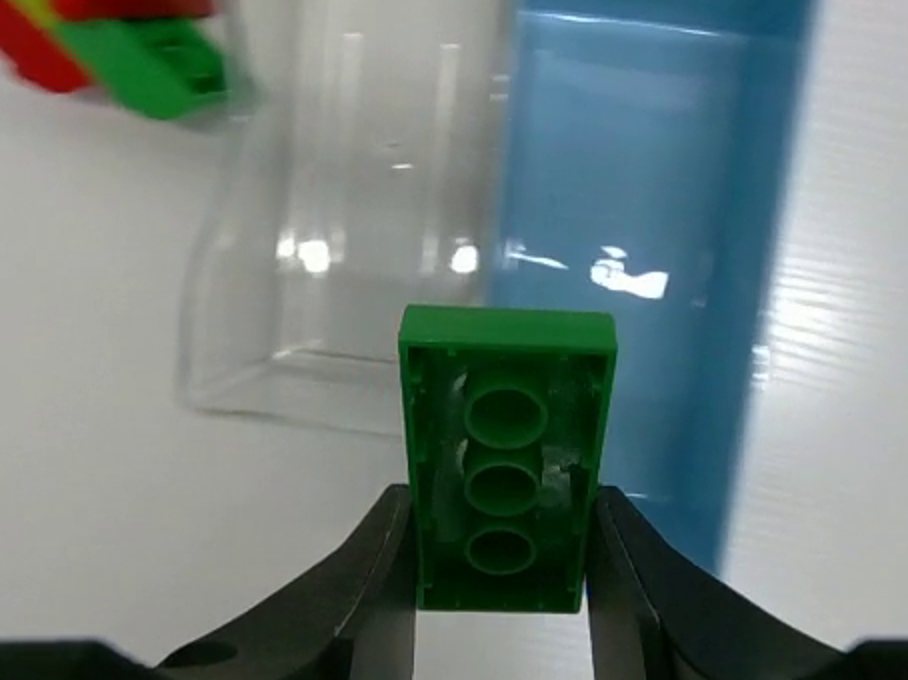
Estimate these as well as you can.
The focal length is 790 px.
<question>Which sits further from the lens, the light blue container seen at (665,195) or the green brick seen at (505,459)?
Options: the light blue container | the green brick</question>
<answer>the light blue container</answer>
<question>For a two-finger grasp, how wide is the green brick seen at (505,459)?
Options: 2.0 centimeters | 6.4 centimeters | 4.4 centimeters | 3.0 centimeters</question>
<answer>3.0 centimeters</answer>
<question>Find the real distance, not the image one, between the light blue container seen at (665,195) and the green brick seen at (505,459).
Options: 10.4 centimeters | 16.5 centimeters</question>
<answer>16.5 centimeters</answer>
